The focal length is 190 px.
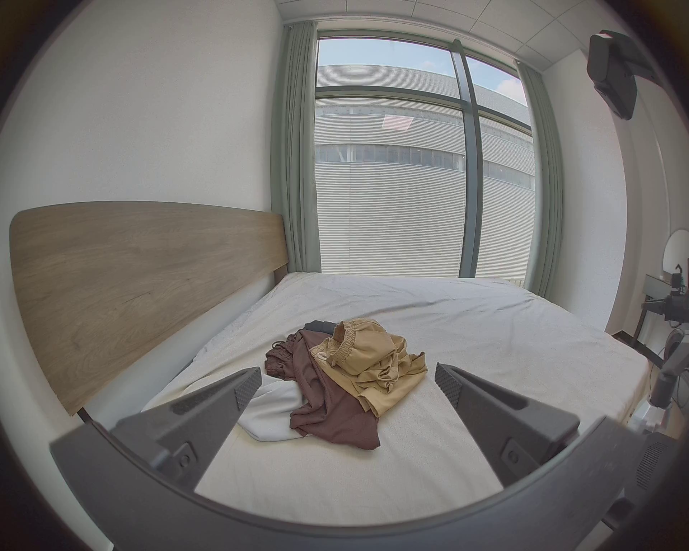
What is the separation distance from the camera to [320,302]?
0.931m

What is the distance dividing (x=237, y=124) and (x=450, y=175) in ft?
5.466

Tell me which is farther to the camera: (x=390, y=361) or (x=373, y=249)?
(x=373, y=249)

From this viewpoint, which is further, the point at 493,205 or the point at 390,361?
the point at 493,205

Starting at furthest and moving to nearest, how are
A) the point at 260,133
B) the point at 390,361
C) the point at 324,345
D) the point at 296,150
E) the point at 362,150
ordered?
the point at 362,150 > the point at 296,150 > the point at 260,133 > the point at 324,345 > the point at 390,361

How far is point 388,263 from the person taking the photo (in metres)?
1.595

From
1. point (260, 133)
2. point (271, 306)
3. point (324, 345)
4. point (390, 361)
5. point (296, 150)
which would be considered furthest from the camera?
point (296, 150)

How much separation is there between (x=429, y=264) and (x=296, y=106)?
172.4cm

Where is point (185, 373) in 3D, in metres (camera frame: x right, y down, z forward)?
(-0.442, 0.273, 0.382)

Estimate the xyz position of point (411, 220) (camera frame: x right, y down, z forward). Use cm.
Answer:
(58.0, -47.6, 150.9)

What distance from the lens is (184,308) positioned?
0.478m

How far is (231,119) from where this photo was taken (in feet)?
2.258

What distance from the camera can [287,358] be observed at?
0.464 m

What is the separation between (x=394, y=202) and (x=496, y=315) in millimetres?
1138

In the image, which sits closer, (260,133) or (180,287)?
(180,287)

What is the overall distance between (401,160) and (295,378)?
1.680 m

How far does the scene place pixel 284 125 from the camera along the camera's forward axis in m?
1.149

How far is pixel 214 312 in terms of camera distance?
671 mm

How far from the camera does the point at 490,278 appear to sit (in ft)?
4.750

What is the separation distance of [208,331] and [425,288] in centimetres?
122.7

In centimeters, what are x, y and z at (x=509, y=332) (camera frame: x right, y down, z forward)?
(71.1, 24.2, 61.3)

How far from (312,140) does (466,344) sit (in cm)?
157.0

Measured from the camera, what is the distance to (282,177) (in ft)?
4.181
